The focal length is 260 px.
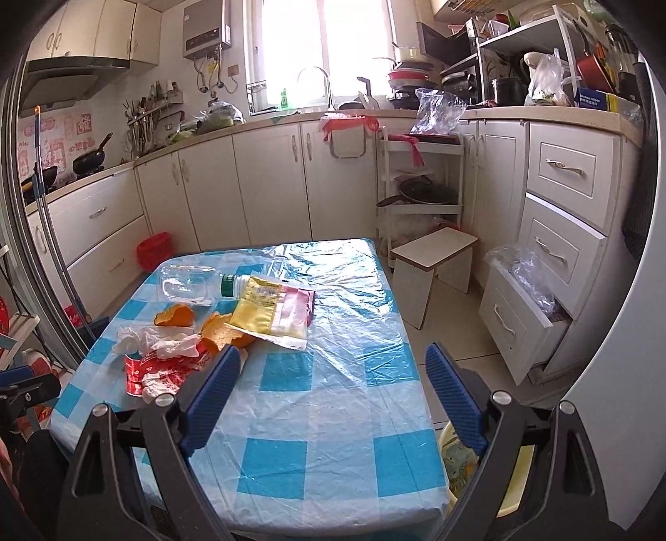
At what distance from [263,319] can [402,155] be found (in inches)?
42.06

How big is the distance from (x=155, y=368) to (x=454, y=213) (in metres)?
1.183

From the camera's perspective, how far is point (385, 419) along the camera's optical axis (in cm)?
19.9

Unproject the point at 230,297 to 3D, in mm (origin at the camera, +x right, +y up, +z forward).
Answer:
(-154, -27, 363)

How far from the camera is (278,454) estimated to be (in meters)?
0.176

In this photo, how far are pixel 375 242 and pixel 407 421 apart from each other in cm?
125.4

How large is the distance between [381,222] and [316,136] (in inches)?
21.37

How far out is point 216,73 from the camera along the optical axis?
1271 mm

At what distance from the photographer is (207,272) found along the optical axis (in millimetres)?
357

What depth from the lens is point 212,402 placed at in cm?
8.3

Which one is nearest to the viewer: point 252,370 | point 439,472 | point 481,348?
point 439,472

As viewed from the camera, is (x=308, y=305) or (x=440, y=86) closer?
(x=308, y=305)

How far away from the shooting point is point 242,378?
0.254 metres

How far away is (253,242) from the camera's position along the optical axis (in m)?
1.444

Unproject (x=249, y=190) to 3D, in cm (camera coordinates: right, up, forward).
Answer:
(-45.2, 47.8, 127.9)

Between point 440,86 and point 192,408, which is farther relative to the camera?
point 440,86

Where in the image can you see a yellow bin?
(516, 470)

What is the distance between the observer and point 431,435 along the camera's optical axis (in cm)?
17.5
